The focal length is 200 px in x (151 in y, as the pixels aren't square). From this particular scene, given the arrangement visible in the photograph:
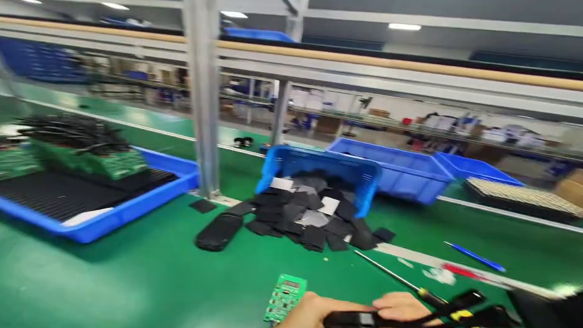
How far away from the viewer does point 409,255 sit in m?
0.477

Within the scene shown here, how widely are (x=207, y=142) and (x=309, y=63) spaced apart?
32.5cm

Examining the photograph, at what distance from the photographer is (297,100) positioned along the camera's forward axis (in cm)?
393.6

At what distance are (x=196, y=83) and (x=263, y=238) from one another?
479 millimetres

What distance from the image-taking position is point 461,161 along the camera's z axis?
1.301m

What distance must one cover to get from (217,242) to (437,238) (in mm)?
758

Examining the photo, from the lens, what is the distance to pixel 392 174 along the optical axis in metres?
0.712

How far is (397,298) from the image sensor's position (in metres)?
0.228

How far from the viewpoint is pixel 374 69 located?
12.56 inches

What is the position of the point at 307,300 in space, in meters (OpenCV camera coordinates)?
(0.022, 0.249, 0.263)

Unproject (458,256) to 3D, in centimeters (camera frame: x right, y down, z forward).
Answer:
(59.3, 43.7, 66.3)

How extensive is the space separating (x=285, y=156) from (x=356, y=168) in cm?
25.3

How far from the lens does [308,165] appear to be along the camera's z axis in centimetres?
69.4

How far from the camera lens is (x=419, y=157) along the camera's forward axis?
0.931 metres

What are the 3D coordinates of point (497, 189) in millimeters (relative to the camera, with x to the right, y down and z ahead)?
(936, 150, 849)

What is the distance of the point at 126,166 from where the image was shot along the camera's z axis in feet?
2.001
